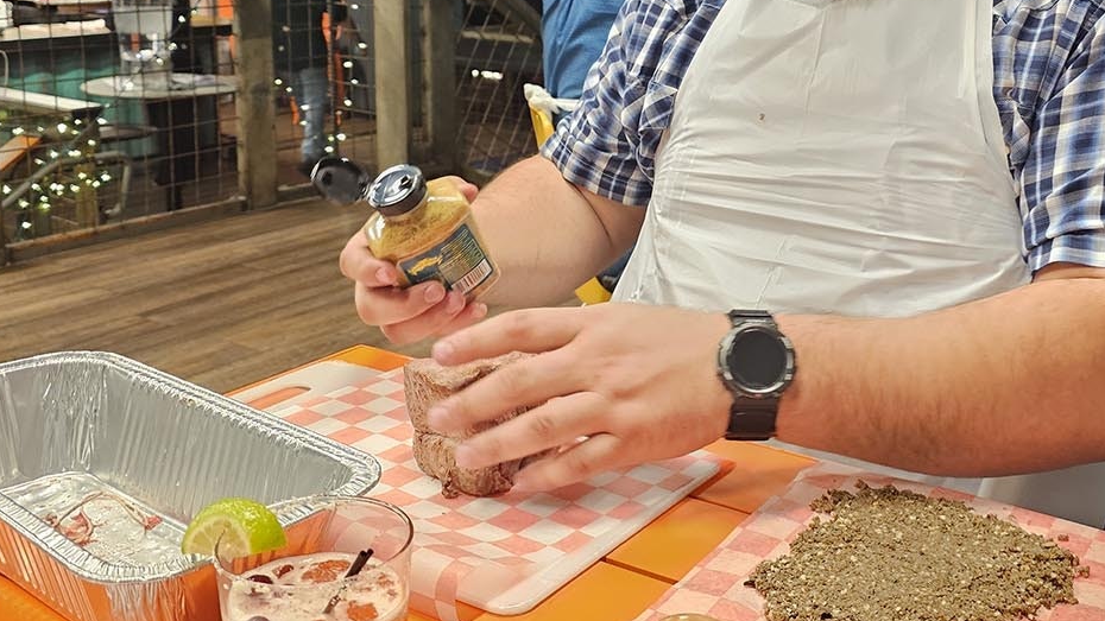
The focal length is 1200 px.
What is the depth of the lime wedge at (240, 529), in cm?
90.8
